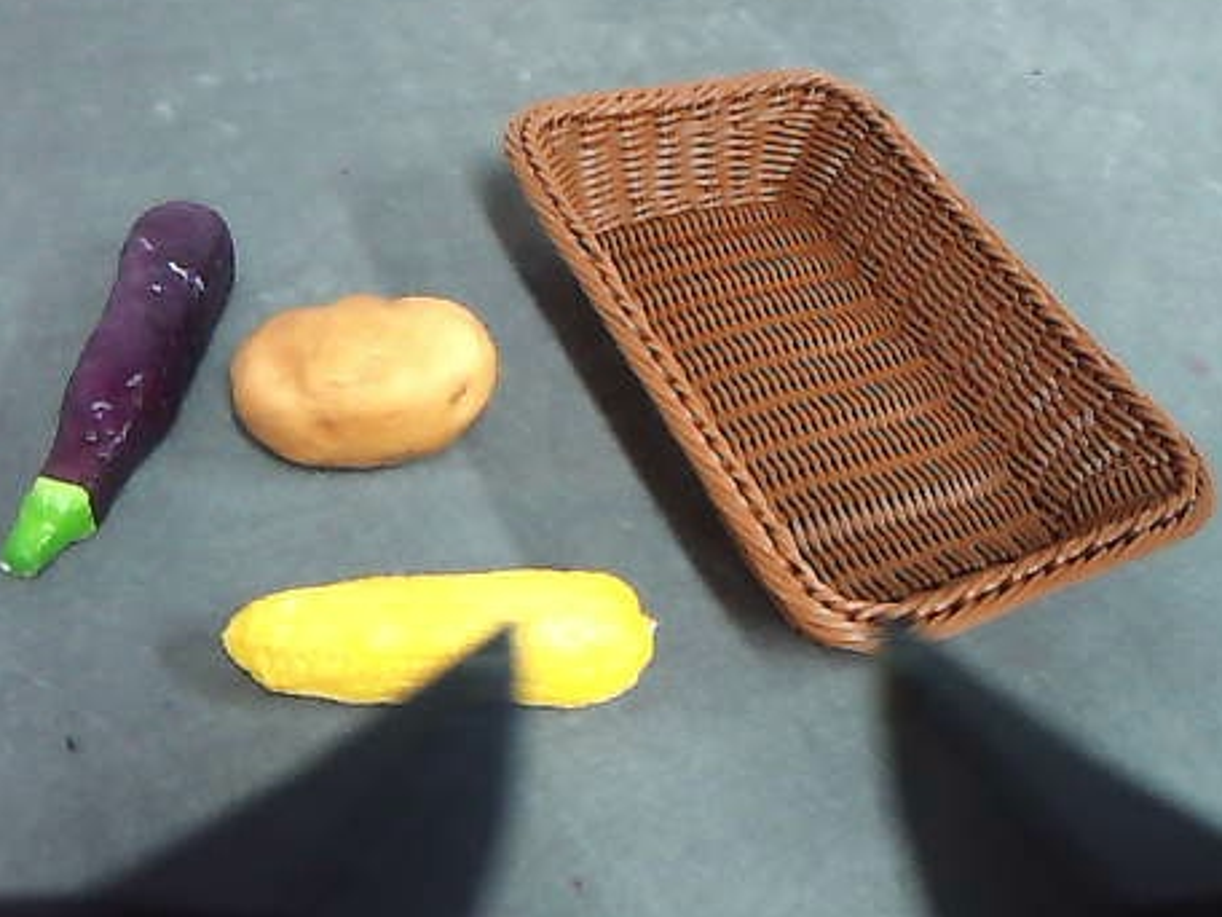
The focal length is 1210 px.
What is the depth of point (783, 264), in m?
0.583
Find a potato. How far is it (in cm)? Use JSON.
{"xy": [363, 382], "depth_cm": 42.4}
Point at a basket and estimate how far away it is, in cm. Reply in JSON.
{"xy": [923, 451], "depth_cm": 51.8}
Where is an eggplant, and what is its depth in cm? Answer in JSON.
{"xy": [164, 304], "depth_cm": 44.6}
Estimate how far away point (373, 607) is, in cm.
38.2
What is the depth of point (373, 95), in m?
0.614
